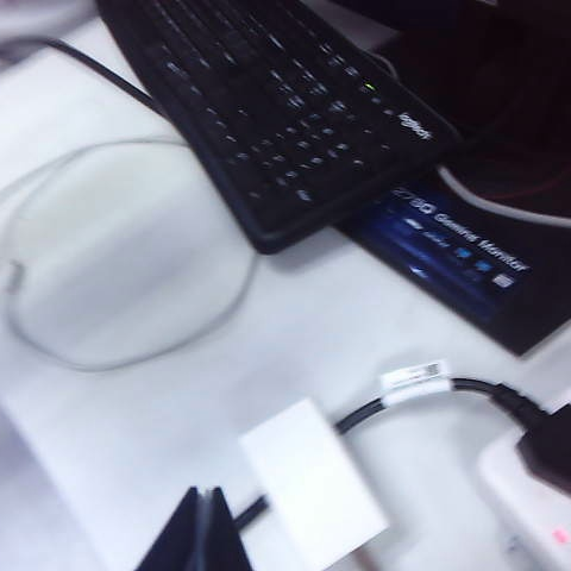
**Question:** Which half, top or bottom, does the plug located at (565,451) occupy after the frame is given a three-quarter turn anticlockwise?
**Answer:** Bottom.

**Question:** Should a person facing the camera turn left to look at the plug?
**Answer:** Yes.

